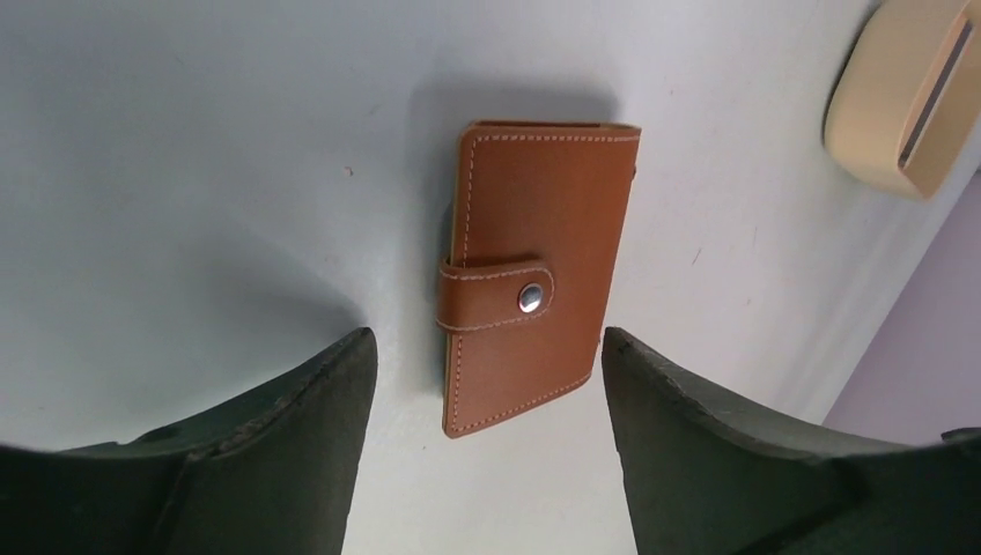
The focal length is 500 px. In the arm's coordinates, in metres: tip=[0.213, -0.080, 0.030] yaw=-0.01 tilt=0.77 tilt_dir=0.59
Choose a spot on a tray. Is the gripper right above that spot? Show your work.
Tray: at (879, 127)
Where the gripper would land: (475, 329)
Offset right in the picture ≈ 0.274 m
Offset up in the picture ≈ 0.031 m
Picture right, in the arm's axes = (cos(yaw), sin(yaw)) = (cos(-0.01), sin(-0.01)) = (1.000, -0.010)
Picture up, in the arm's axes = (-sin(yaw), cos(yaw)) = (0.010, 1.000)
Move = offset right × picture right + offset up × picture up = 0.274 × (1.000, -0.010) + 0.031 × (0.010, 1.000) = (0.274, 0.028) m
Goal = tip + move = (0.213, -0.080) + (0.274, 0.028) = (0.487, -0.052) m
Length of the move = √(0.274² + 0.028²) = 0.275 m
Lined up (within 0.02 m)? 0.275 ≥ 0.02, so no
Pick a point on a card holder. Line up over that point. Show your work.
Card holder: at (538, 273)
Where the gripper would land: (475, 329)
Offset right in the picture ≈ 0.024 m
Offset up in the picture ≈ 0.012 m
Picture right, in the arm's axes = (cos(yaw), sin(yaw)) = (cos(-0.01), sin(-0.01)) = (1.000, -0.010)
Picture up, in the arm's axes = (-sin(yaw), cos(yaw)) = (0.010, 1.000)
Move = offset right × picture right + offset up × picture up = 0.024 × (1.000, -0.010) + 0.012 × (0.010, 1.000) = (0.024, 0.012) m
Goal = tip + move = (0.213, -0.080) + (0.024, 0.012) = (0.237, -0.068) m
Length of the move = √(0.024² + 0.012²) = 0.027 m
Lined up before the move (within 0.02 m)? 0.027 ≥ 0.02, so no
